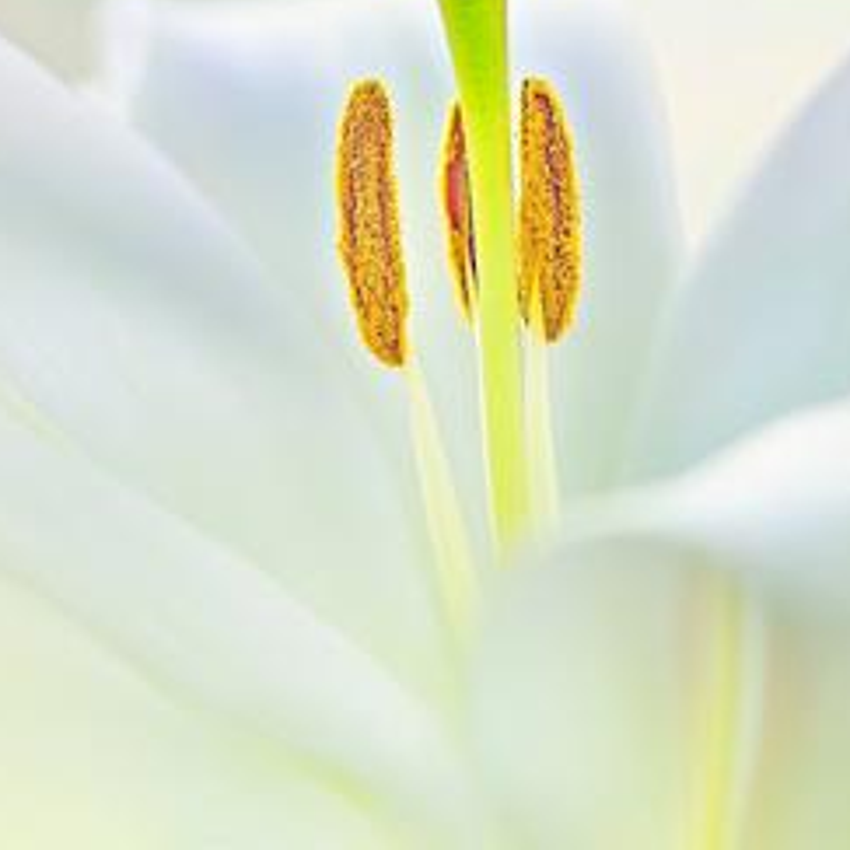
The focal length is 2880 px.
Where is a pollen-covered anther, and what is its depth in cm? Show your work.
Position in the image: (372, 222)
Opposite edges: (362, 82), (383, 362)
Apparent span = √((383 − 362)² + (362 − 82)²) = 281 px
Actual span ≈ 1.7 cm
Distance from the camera = focal length × actual span / apparent span = 2880 × 1.7 / 281 = 17.4 cm
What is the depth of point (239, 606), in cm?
15.1
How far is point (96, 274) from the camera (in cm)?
17.8
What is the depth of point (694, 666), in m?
0.14
